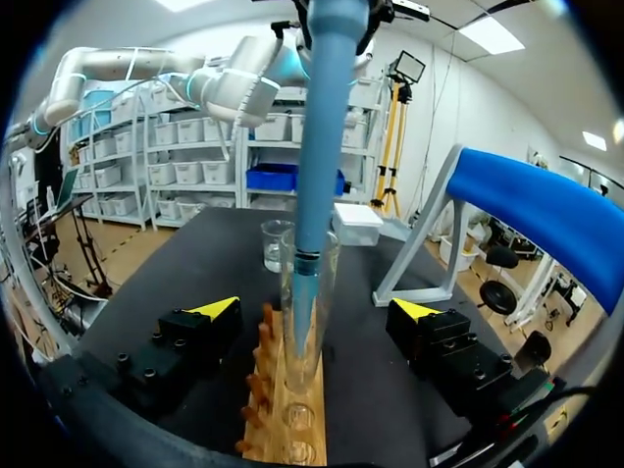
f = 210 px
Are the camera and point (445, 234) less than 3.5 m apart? yes
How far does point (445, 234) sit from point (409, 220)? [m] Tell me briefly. Straight-line distance, point (409, 220) to point (445, 234): 0.66 m.
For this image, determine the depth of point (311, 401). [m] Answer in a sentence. The estimated depth of point (311, 401) from the camera is 0.11 m.
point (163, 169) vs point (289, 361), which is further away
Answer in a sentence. Between point (163, 169) and point (289, 361), the more distant from the lens is point (163, 169).
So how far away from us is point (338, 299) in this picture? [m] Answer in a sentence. The depth of point (338, 299) is 0.33 m.
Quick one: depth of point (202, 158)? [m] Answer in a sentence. The camera sees point (202, 158) at a depth of 2.00 m.
